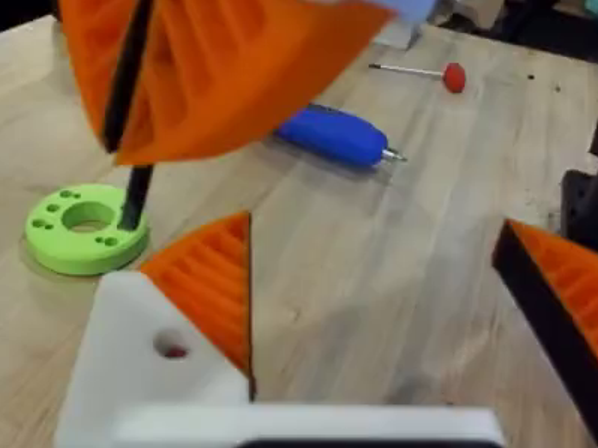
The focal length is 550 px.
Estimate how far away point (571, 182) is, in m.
0.526
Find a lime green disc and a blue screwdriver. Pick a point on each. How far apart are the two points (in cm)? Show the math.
Lime green disc: pixel (77, 241), depth ≈ 38.6 cm
Blue screwdriver: pixel (327, 131), depth ≈ 51.9 cm
Difference across the image ≈ 22.0 cm
Depth difference = 51.9 - 38.6 = 13.3 cm
Distance = √(difference across the image² + depth difference²) = √(22.0² + 13.3²) = 25.7 cm
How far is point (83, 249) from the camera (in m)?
0.381
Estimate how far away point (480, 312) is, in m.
0.395
